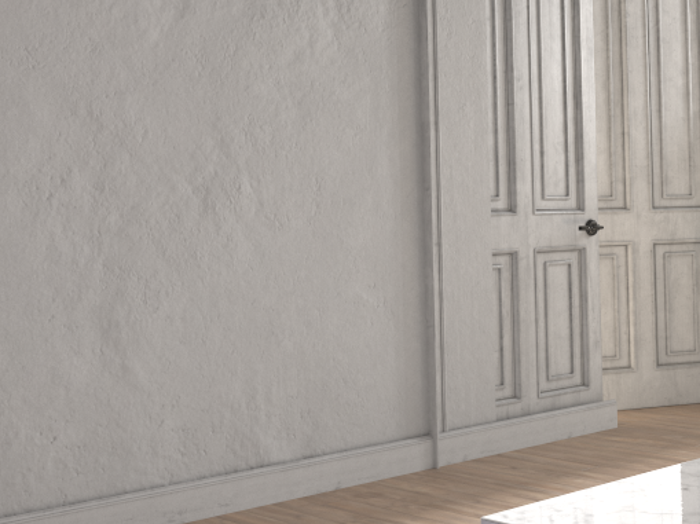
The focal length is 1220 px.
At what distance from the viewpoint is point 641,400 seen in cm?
650

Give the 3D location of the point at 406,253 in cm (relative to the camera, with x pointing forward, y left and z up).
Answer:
(511, -24, 4)

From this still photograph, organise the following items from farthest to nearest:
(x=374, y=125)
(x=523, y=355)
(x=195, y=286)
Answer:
(x=523, y=355)
(x=374, y=125)
(x=195, y=286)

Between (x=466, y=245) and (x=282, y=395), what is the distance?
1.14m

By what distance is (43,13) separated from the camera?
13.4ft

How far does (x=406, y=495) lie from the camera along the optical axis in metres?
4.70

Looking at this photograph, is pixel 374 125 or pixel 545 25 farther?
pixel 545 25

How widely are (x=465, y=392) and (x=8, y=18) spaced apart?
2.49m

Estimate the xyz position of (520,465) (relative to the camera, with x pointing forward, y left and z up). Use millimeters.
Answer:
(5165, -721, -857)

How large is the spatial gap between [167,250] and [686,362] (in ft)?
11.1

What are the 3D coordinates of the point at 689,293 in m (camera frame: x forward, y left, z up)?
(6.59, -1.86, -0.18)

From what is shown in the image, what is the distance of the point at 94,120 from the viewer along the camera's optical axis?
4201 mm

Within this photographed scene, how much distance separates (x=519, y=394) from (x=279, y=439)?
1362 mm

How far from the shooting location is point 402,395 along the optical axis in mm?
5107

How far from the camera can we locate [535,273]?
565 cm

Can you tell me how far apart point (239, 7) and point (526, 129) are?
1645 millimetres

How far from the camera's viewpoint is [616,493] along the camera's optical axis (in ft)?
9.47

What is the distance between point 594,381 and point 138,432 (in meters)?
2.51

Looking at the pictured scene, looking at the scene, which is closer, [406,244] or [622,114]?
[406,244]

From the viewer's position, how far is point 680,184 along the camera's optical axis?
6562 millimetres

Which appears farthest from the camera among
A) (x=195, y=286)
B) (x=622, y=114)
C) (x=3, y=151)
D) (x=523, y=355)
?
(x=622, y=114)

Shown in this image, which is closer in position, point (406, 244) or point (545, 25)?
point (406, 244)

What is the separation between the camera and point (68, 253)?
415 cm
